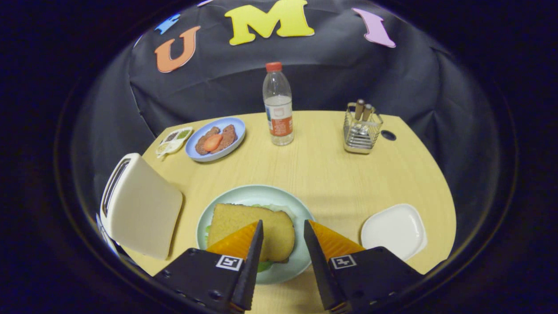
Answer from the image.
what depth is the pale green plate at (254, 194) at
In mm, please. Depth: 257 millimeters.
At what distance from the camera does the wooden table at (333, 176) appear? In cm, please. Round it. The depth is 29 centimeters.
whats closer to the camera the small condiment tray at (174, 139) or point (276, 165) point (276, 165)
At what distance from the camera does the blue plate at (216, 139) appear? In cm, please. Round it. About 39 centimeters from the camera.
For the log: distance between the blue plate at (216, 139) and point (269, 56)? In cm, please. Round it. Roughly 45 centimeters in a straight line.
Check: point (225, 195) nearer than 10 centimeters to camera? no
